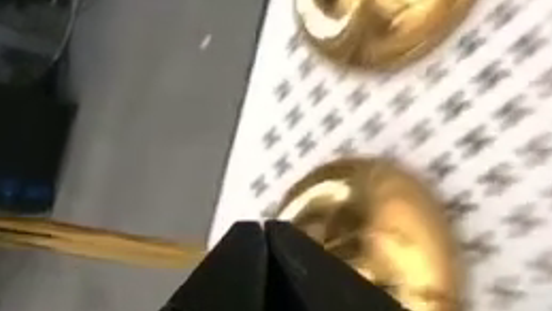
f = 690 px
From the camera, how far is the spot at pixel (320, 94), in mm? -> approximately 217 mm
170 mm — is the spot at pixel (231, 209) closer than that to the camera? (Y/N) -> N
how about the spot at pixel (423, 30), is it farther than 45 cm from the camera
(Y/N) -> N
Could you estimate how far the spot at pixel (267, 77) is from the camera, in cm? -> approximately 24 cm
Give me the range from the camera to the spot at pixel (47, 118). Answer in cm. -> approximately 272 cm
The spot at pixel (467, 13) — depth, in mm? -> approximately 183 mm
